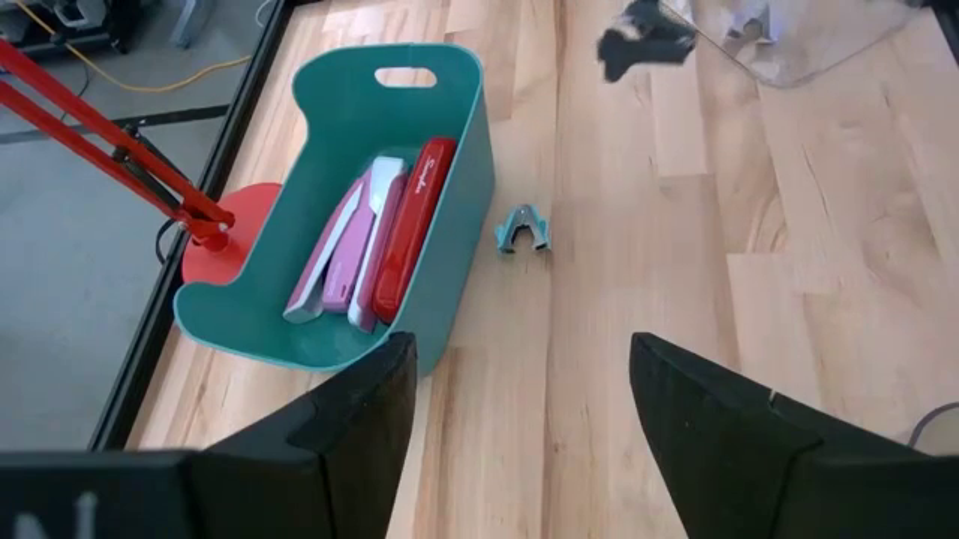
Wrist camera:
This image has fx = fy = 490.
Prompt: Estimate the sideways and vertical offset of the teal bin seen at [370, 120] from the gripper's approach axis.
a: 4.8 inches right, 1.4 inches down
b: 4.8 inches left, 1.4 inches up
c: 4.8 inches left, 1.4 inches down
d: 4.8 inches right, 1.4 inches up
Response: b

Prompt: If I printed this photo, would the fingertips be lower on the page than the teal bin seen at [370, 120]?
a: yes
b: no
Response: a

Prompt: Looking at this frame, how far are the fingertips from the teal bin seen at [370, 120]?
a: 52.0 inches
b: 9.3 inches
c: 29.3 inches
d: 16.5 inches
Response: d

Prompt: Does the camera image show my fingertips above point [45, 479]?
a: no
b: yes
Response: b

